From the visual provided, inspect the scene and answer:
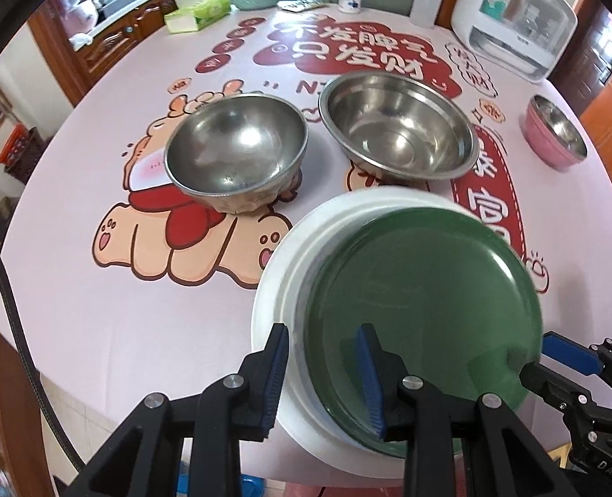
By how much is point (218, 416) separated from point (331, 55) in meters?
0.444

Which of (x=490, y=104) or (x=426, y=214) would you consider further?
(x=490, y=104)

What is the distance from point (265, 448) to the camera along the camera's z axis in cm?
15.3

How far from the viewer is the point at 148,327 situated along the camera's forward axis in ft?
0.606

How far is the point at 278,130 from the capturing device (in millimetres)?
204

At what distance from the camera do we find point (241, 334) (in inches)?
7.30

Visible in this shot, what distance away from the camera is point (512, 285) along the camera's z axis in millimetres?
154

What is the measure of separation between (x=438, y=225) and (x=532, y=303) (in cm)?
9.8

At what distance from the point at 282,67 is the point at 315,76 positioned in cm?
5.4

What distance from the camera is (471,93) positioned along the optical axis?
0.317 metres

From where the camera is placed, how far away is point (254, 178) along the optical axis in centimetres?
19.4

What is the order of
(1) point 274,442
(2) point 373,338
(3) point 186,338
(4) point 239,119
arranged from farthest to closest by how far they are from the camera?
1. (4) point 239,119
2. (3) point 186,338
3. (1) point 274,442
4. (2) point 373,338

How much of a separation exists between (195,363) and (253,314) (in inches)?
2.56

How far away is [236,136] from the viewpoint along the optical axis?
0.208 meters

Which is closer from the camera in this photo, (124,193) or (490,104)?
(124,193)

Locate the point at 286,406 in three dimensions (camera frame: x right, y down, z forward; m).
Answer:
(-0.013, 0.099, 0.147)

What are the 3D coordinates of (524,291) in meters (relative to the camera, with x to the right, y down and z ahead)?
(0.164, 0.029, 0.148)

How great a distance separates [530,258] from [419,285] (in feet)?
0.557

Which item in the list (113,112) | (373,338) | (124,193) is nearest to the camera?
(373,338)

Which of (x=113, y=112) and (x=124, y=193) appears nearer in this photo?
(x=124, y=193)

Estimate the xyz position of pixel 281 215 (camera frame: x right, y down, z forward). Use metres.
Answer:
(-0.020, -0.028, 0.222)

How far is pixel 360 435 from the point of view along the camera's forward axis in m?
0.128

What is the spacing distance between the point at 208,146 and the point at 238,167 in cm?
3.4
